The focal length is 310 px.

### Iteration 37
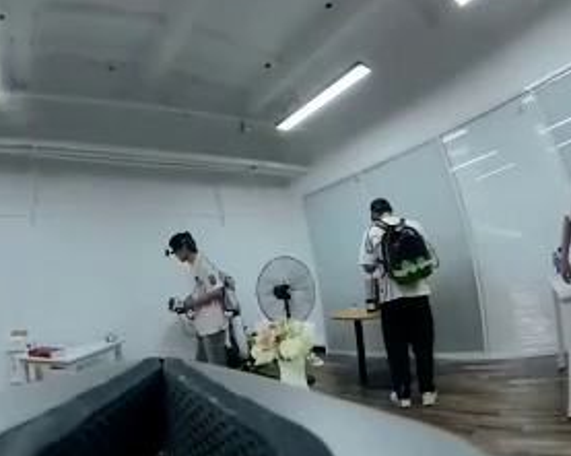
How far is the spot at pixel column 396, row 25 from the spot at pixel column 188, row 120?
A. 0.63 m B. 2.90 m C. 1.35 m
B
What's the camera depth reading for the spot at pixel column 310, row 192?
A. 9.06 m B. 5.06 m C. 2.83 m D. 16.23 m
B
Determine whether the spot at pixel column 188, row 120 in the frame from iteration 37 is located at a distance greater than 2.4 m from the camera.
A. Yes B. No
A
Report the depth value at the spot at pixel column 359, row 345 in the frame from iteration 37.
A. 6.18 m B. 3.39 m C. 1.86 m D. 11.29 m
B

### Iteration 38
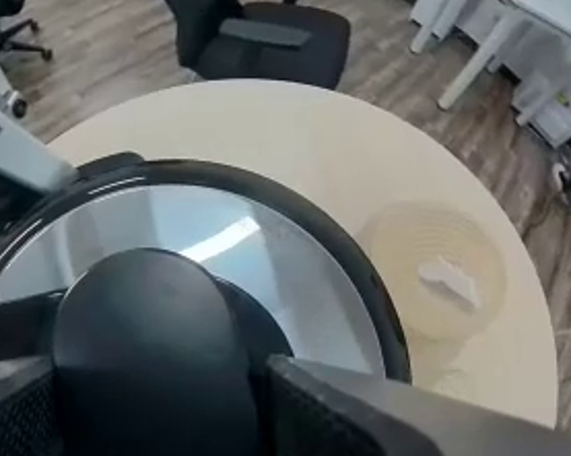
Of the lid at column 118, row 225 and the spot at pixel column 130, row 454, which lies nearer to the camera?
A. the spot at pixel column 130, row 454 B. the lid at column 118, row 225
A
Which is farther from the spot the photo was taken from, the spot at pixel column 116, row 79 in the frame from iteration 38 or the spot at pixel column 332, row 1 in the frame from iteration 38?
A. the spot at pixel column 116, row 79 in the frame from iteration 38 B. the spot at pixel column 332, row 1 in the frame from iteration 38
B
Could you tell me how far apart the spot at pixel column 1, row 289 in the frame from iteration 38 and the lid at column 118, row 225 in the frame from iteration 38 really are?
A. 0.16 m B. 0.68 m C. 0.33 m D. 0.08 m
D
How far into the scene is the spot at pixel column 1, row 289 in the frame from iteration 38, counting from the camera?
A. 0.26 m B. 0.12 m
B
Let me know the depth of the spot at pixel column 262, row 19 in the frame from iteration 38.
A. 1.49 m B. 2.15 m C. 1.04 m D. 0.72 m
C
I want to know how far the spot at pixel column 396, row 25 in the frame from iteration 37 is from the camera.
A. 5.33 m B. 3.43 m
B
